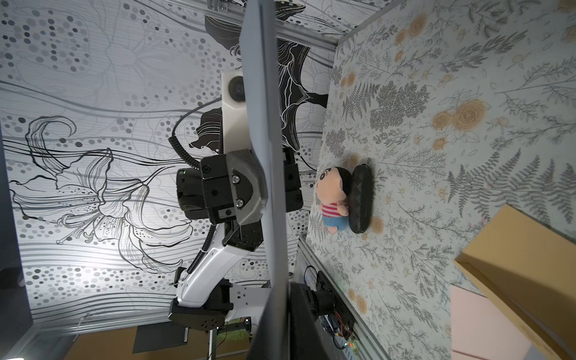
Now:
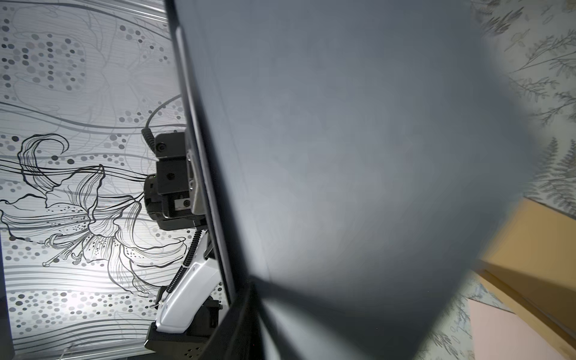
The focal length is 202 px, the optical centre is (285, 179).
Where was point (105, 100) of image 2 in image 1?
[111, 83]
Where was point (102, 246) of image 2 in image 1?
[113, 226]
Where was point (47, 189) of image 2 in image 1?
[57, 171]
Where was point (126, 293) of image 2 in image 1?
[136, 269]
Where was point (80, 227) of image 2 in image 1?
[90, 208]
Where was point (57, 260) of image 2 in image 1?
[70, 238]
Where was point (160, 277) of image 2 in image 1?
[168, 256]
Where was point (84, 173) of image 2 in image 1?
[93, 156]
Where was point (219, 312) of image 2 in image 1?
[230, 290]
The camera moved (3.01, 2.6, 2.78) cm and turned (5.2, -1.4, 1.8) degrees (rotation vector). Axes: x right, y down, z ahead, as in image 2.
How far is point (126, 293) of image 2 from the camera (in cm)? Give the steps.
In image 1: (136, 269)
Lens distortion: small, but non-square pixels can throw off triangulation
Estimated depth ~ 69.1 cm
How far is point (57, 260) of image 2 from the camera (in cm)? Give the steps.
In image 1: (70, 238)
Lens distortion: small
Corrected for the turn = (70, 238) rotated by (-5.2, 1.4, -1.8) degrees = (76, 263)
Parallax in x = 76 - 57 = 19 px
Pixels from centre = 76 - 285 = -209 px
Depth = (focal length * move right - pixels from centre * move ahead) / parallax = (202 * 3.01 - (-209) * 2.78) / 19 = (608.02 - (-581.02)) / 19 = 1189.04 / 19 = 62.6 cm
